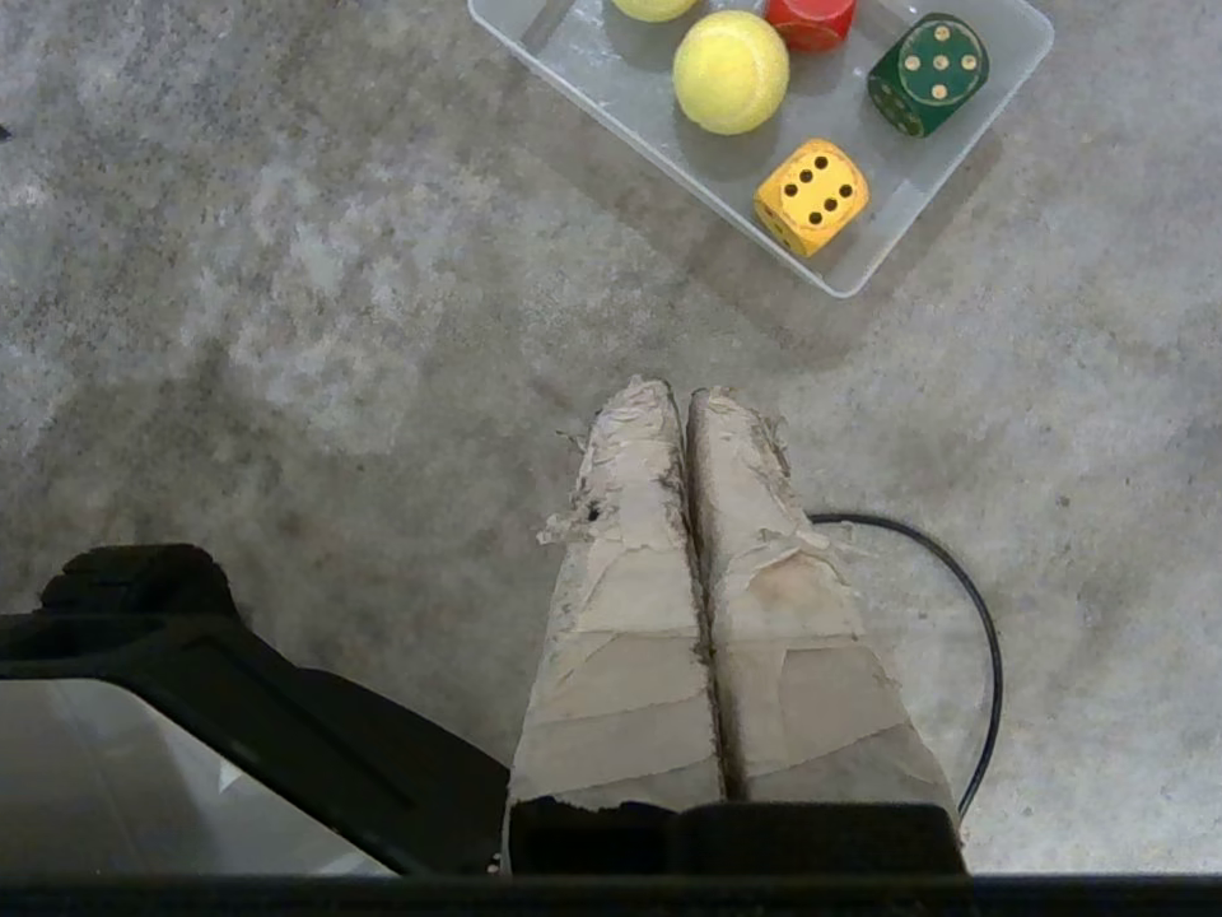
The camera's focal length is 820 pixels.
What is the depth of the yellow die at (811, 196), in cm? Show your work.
Actual span ≈ 5.0 cm
Edges: (780, 165), (843, 228)
Span in the image = √((843 − 780)² + (228 − 165)²) = 89 px
Distance from the camera = focal length × actual span ÷ span in the image = 820 × 5.0 ÷ 89 = 46.1 cm
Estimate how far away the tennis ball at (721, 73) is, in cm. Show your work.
Actual span ≈ 6.5 cm
Edges: (672, 73), (789, 73)
Span in the image = 789 − 672 = 117 px
Distance from the camera = focal length × actual span ÷ span in the image = 820 × 6.5 ÷ 117 = 45.6 cm
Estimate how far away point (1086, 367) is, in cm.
51.3
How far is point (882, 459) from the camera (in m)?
0.527
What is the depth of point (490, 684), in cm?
56.3
